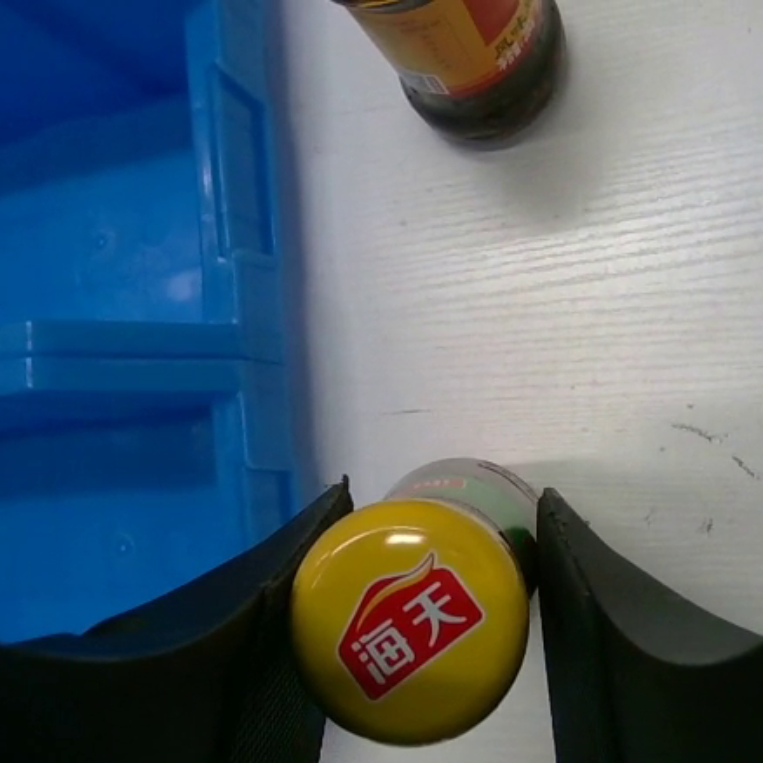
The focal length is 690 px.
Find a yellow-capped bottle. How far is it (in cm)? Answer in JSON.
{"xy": [413, 587], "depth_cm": 9.1}
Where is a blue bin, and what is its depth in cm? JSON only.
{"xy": [112, 443], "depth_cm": 33.6}
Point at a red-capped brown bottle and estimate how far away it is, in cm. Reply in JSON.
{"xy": [476, 61], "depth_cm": 22.3}
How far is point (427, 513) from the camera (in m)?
0.095
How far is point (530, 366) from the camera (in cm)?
27.7
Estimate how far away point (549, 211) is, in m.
0.274
